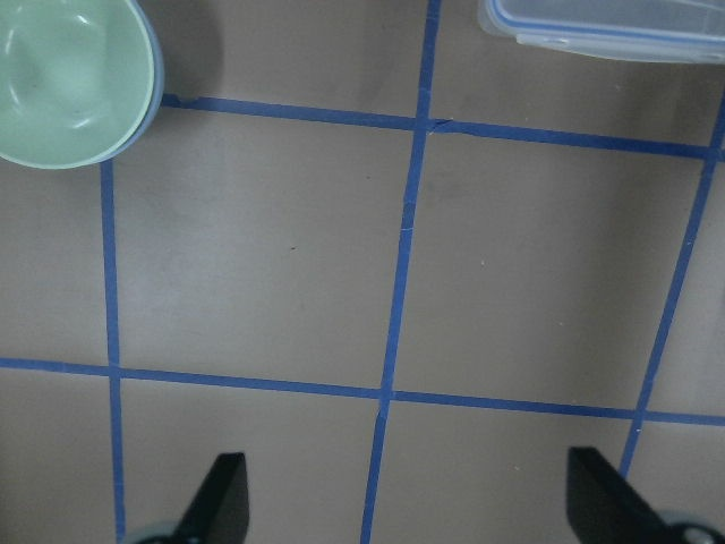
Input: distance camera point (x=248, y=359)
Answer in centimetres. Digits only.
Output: 47.2
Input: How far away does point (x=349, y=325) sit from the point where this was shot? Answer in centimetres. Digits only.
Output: 46.3
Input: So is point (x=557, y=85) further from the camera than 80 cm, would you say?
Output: No
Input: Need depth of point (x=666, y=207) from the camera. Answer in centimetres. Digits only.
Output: 43.6
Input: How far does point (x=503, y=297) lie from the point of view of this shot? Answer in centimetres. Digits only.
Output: 45.5
